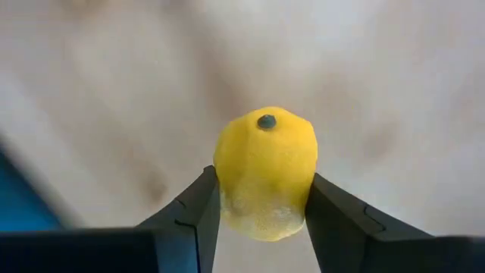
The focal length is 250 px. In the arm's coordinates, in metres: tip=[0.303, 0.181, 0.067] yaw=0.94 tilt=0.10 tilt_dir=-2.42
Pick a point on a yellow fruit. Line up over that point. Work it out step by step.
Yellow fruit: at (267, 151)
Going straight down, the gripper lands at: (268, 180)
Error right in the picture ≈ -0.001 m
Error up in the picture ≈ 0.018 m
Picture right, in the arm's axes = (cos(yaw), sin(yaw)) = (cos(0.94), sin(0.94)) = (0.590, 0.808)
Picture up, in the arm's axes = (-sin(yaw), cos(yaw)) = (-0.808, 0.590)
Move = error right × picture right + error up × picture up = -0.001 × (0.590, 0.808) + 0.018 × (-0.808, 0.590) = (-0.015, 0.010) m
New position = tip + move = (0.303, 0.181) + (-0.015, 0.010) = (0.288, 0.191) m
Length of the move = √((-0.015)² + 0.010²) = 0.018 m
Lined up to begin with (within 0.02 m)? 0.018 < 0.02, so yes
